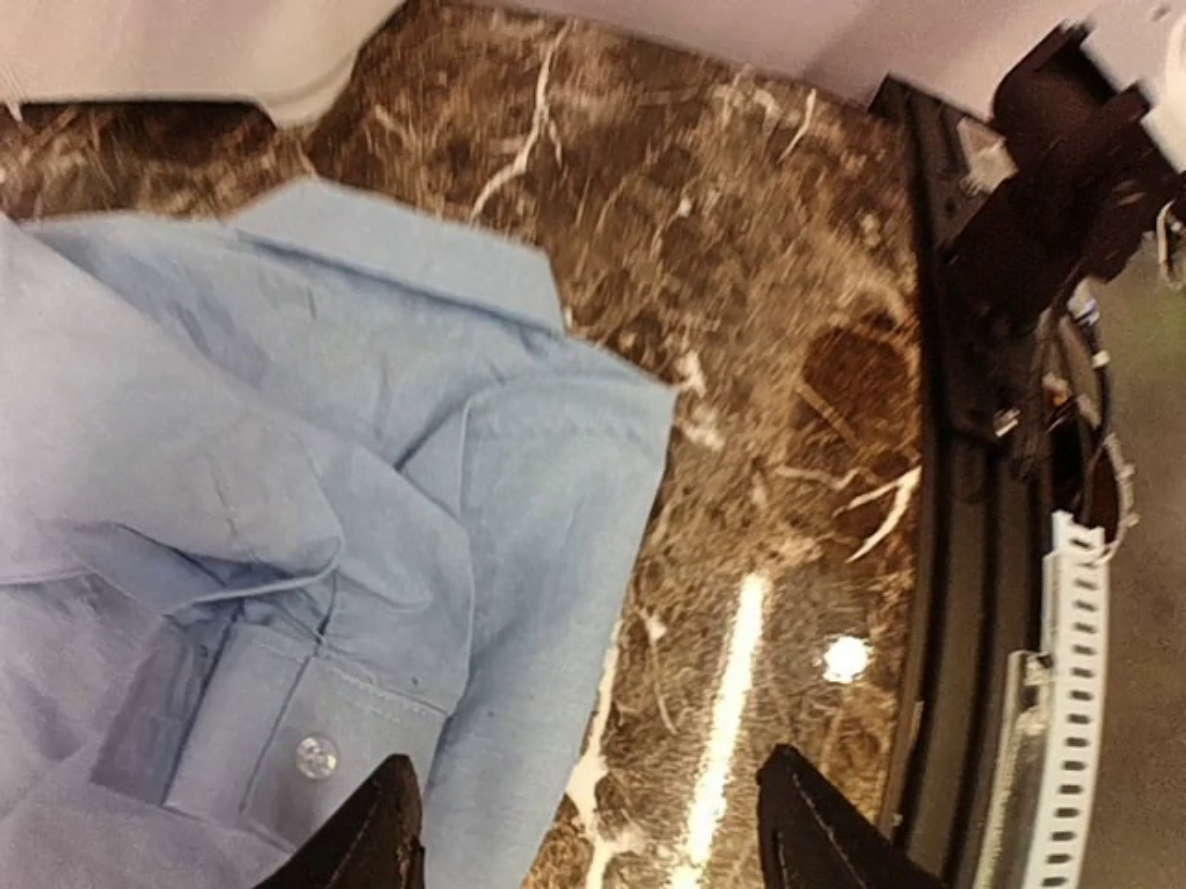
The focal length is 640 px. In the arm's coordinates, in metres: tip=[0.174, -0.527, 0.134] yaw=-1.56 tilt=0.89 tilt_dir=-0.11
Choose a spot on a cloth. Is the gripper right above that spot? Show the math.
Cloth: pixel (327, 495)
Spot straight below the gripper: (546, 764)
Gap right in the picture ~ -0.069 m
Gap up in the picture ~ 0.077 m
Picture right, in the arm's axes = (cos(yaw), sin(yaw)) = (cos(-1.56), sin(-1.56)) = (0.011, -1.000)
Picture up, in the arm's axes = (-sin(yaw), cos(yaw)) = (1.000, 0.011)
Move = gap right * picture right + gap up * picture up = -0.069 * (0.011, -1.000) + 0.077 * (1.000, 0.011) = (0.076, 0.070) m
New position = tip + move = (0.174, -0.527) + (0.076, 0.070) = (0.250, -0.457) m
Length of the move = sqrt(0.076**2 + 0.070**2) = 0.103 m
Lined up (within 0.02 m)? 0.103 >= 0.02, so no
